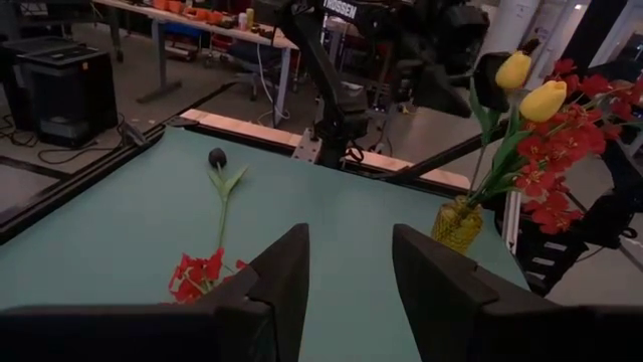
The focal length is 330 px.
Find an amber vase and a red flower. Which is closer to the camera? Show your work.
Amber vase: pixel (457, 223), depth: about 54.0 cm
Red flower: pixel (199, 276), depth: about 35.9 cm
Depths: 35.9 < 54.0
Answer: red flower
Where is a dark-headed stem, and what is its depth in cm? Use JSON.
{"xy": [217, 158], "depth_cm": 65.2}
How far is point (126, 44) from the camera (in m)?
4.433
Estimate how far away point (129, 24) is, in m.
4.581
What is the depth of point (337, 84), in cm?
65.0
